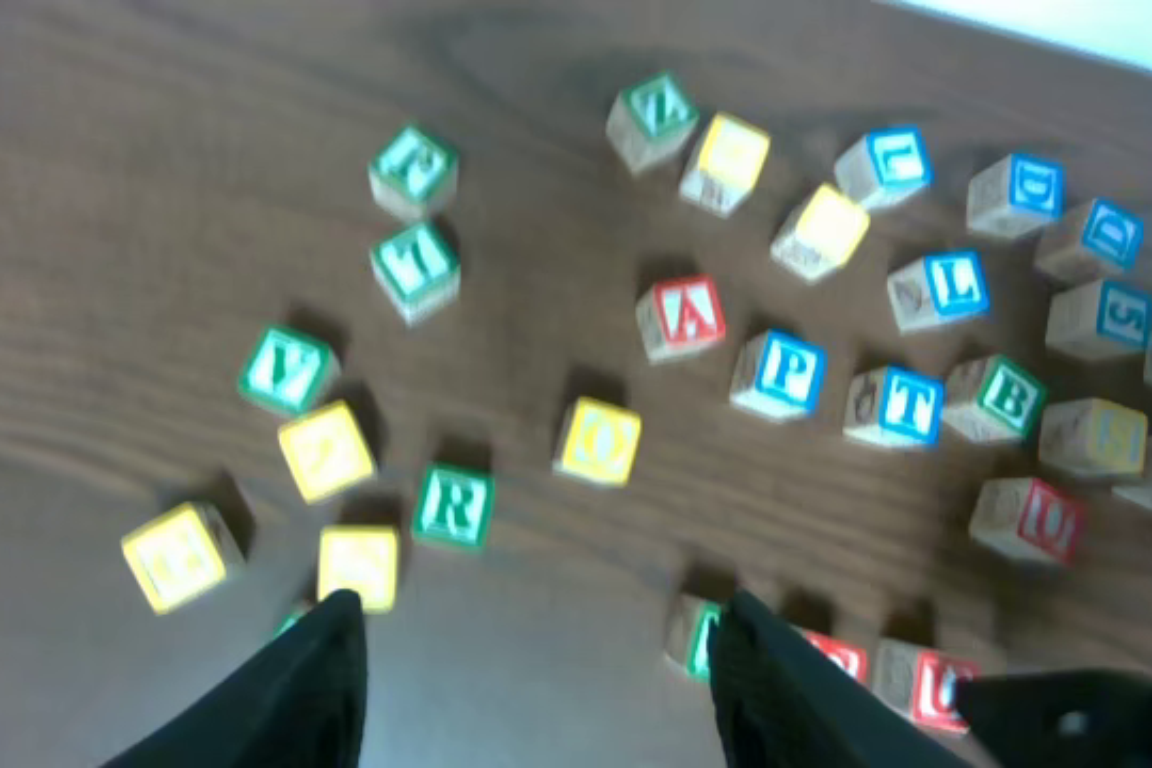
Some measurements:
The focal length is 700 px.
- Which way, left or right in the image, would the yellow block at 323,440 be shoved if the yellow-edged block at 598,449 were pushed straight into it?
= left
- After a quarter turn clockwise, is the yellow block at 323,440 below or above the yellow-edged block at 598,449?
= above
